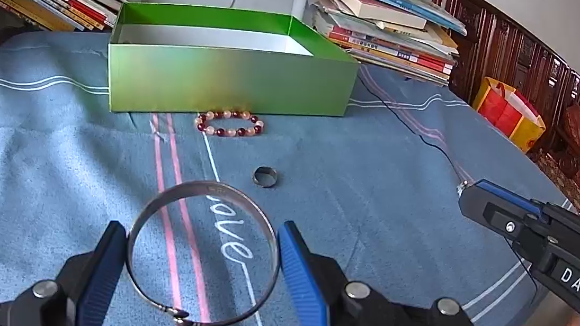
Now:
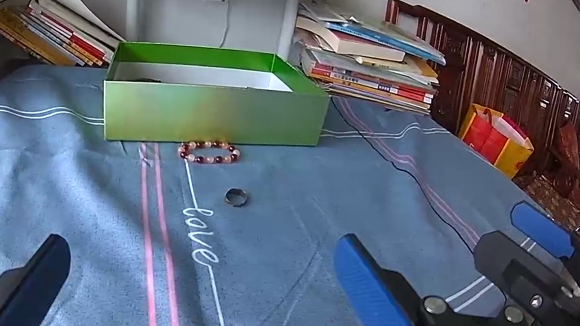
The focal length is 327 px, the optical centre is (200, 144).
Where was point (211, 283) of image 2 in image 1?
[247, 284]
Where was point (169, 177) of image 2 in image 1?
[187, 154]
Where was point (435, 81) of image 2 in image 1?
[455, 51]
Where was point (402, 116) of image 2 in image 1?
[424, 87]
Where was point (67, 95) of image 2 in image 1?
[65, 63]
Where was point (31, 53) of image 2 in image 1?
[26, 19]
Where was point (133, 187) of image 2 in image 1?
[147, 167]
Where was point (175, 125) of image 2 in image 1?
[189, 92]
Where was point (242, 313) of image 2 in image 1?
[284, 319]
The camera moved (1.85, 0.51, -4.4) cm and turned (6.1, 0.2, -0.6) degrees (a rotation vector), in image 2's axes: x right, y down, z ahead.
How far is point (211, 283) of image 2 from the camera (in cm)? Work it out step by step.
Match in image 1: (247, 284)
Lens distortion: too large to triangulate
Depth: about 21.4 cm
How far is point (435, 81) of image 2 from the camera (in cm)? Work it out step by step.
Match in image 1: (455, 51)
Lens distortion: too large to triangulate
Depth: about 56.7 cm
